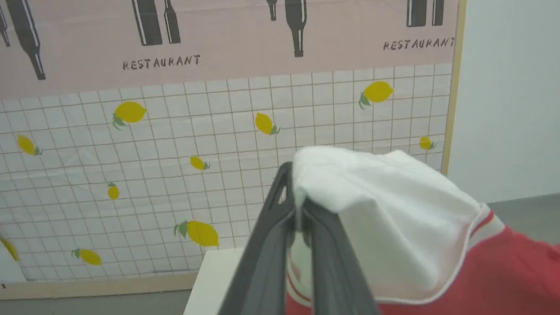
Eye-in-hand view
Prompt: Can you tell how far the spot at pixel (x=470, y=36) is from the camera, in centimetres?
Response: It's about 71.6 cm away.

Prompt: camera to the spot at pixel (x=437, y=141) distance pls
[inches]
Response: I'd say 25.9 in.

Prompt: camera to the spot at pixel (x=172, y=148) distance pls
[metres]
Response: About 0.639 m.

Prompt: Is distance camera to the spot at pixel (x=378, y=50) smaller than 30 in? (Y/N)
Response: Y.

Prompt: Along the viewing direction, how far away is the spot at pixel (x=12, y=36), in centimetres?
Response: Looks like 53.3 cm.

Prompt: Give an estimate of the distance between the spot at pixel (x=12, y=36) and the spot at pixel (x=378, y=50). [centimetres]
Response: 80.2 cm or so.

